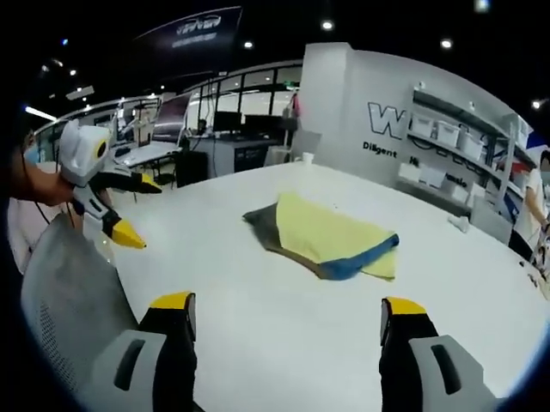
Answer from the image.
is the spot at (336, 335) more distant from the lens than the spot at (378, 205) No
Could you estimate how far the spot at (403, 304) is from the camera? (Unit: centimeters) Approx. 7.9 centimeters
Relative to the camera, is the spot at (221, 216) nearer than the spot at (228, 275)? No
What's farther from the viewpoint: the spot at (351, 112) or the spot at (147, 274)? The spot at (351, 112)
